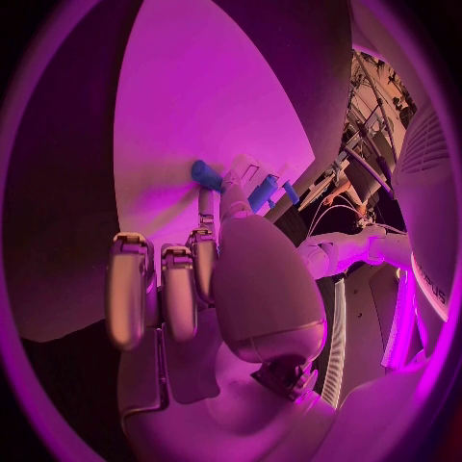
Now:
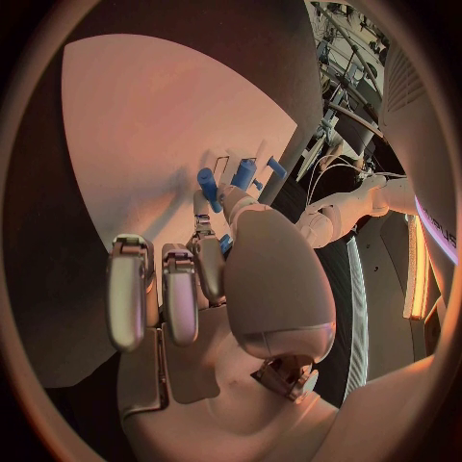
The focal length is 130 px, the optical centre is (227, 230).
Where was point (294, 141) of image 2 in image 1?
[307, 173]
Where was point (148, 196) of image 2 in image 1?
[176, 176]
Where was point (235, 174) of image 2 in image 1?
[258, 186]
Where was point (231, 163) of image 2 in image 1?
[258, 174]
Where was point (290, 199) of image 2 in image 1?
[288, 226]
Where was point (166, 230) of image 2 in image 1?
[181, 218]
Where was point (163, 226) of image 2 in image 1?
[179, 213]
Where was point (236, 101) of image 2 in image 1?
[277, 119]
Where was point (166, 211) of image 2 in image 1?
[187, 198]
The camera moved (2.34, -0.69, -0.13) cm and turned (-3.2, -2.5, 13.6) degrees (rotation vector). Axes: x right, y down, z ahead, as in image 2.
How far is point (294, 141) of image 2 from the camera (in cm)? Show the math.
Same point in image 1: (307, 173)
Lens distortion: too large to triangulate
Depth by eye ≈ 32.7 cm
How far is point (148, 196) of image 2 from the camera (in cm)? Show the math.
Same point in image 1: (176, 176)
Lens distortion: too large to triangulate
Depth by eye ≈ 9.8 cm
